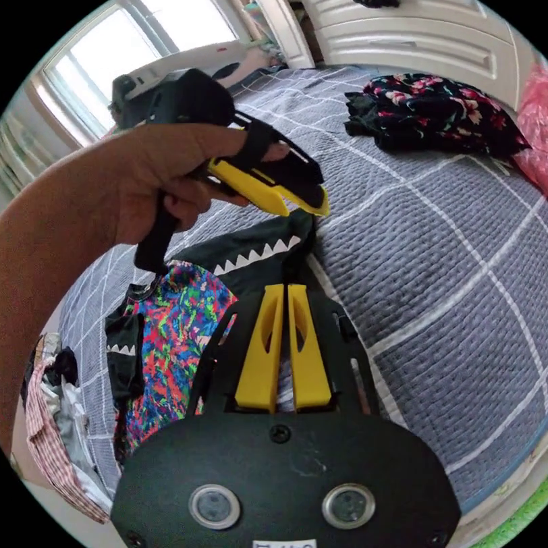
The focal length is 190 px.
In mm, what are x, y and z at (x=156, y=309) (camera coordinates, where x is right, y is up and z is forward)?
(-184, -51, 260)

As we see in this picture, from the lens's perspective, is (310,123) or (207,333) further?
(310,123)

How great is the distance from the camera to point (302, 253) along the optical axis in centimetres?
20.4

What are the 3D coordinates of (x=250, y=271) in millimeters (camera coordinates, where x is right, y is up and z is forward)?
(-28, 3, 220)

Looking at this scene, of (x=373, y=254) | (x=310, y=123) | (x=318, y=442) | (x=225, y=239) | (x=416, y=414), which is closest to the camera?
(x=318, y=442)

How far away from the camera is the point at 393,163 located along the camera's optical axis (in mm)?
212

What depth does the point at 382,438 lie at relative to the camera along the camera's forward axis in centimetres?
3.5

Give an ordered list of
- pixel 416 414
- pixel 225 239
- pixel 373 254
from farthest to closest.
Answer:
pixel 225 239 → pixel 373 254 → pixel 416 414

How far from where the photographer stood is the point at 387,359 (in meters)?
0.13

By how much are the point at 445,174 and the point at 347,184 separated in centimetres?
14.8

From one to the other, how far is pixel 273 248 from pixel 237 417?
0.19 m

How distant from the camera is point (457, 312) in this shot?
0.11 meters

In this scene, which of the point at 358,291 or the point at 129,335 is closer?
the point at 358,291

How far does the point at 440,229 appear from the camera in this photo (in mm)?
150

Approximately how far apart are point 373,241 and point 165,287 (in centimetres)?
28.8

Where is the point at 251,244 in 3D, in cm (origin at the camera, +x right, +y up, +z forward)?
(-2.9, 3.7, 23.5)

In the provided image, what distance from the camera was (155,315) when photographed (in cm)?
25.5

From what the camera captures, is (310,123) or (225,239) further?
(310,123)

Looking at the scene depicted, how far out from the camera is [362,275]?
0.17m

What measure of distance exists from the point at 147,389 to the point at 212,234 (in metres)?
0.26

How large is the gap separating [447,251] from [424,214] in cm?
5.2

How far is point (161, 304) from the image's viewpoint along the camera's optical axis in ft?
0.85

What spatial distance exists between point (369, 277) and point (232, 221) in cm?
21.0
